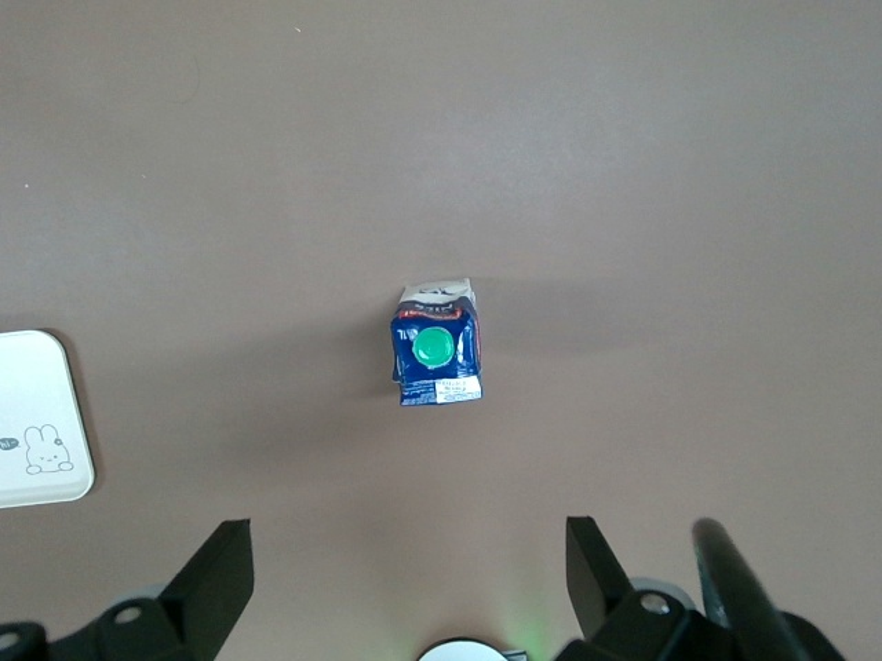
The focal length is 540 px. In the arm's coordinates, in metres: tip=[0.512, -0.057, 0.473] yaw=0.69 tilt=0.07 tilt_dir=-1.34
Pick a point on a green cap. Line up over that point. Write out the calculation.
Green cap: pixel (433, 344)
Where the gripper would land: (437, 347)
Gap right in the picture: about -0.003 m
Gap up in the picture: about 0.001 m
Picture right, in the arm's axes = (cos(yaw), sin(yaw)) = (cos(0.69), sin(0.69)) = (0.771, 0.637)
Picture up, in the arm's axes = (-sin(yaw), cos(yaw)) = (-0.637, 0.771)
Move = gap right * picture right + gap up * picture up = -0.003 * (0.771, 0.637) + 0.001 * (-0.637, 0.771) = (-0.003, -0.001) m
New position = tip + move = (0.512, -0.057) + (-0.003, -0.001) = (0.509, -0.058) m
Length of the move = sqrt((-0.003)^2 + (-0.001)^2) = 0.003 m
Already lined up (within 0.02 m)? 0.003 < 0.02, so yes
